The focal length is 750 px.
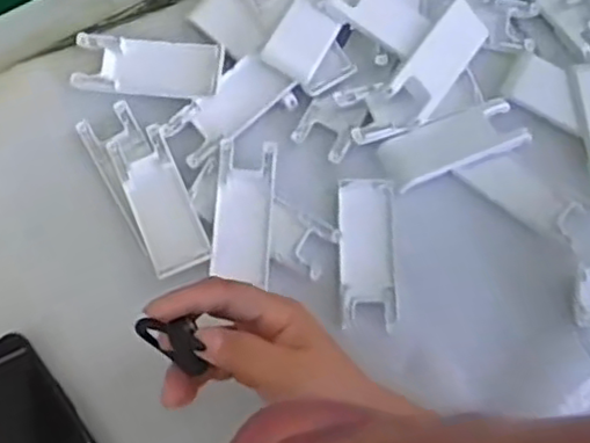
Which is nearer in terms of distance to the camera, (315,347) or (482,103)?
(315,347)

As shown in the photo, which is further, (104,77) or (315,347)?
(104,77)

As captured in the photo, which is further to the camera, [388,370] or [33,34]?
[33,34]

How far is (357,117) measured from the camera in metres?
0.522

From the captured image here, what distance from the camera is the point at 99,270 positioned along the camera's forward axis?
502mm

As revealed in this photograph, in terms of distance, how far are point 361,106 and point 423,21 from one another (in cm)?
7.8

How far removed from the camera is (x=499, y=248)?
51.7 cm

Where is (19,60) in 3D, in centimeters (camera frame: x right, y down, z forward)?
(-19.7, -11.5, 53.1)

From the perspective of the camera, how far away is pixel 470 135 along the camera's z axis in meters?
0.524

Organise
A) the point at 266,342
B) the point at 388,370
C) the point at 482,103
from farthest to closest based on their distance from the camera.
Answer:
the point at 482,103
the point at 388,370
the point at 266,342

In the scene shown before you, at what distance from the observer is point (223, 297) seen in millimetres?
389

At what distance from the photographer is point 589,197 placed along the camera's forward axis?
51.4 cm

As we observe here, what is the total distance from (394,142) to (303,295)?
0.124 m

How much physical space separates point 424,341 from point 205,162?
189 mm

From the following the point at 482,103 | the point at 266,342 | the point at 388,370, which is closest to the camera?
the point at 266,342

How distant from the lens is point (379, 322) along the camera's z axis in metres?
0.493

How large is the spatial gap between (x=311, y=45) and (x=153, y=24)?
11.6 centimetres

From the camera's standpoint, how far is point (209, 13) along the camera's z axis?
535 mm

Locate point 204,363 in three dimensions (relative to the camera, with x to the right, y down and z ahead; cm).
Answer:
(-4.6, 7.3, 38.4)

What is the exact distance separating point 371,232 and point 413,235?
29mm

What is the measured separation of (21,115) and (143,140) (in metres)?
0.088

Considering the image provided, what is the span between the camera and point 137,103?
0.518 metres

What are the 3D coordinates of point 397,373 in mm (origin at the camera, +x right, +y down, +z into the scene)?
(65, 98, 483)
